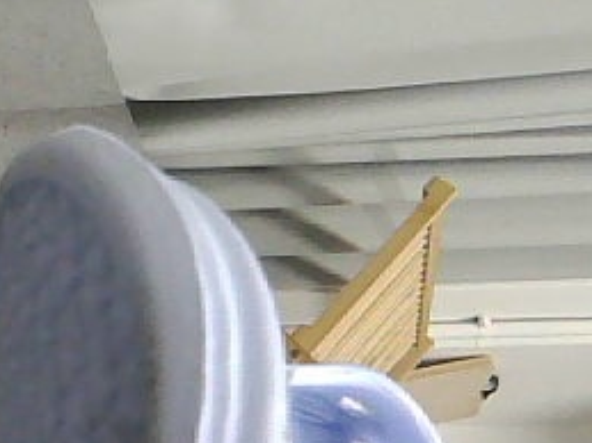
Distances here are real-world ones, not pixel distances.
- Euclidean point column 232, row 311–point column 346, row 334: 92 centimeters
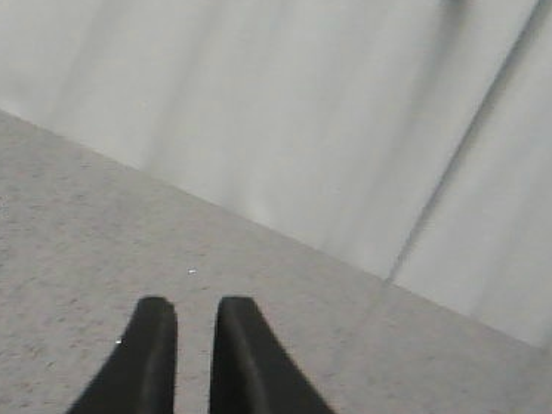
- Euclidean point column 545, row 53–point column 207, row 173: 31 centimeters
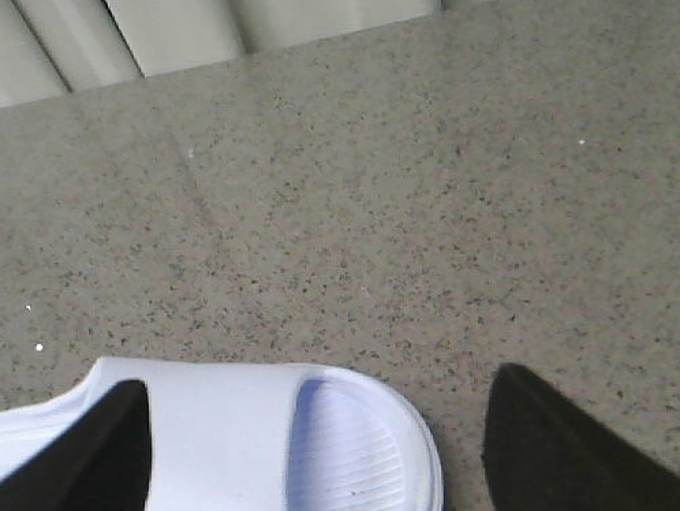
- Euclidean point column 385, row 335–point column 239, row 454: 10 centimeters
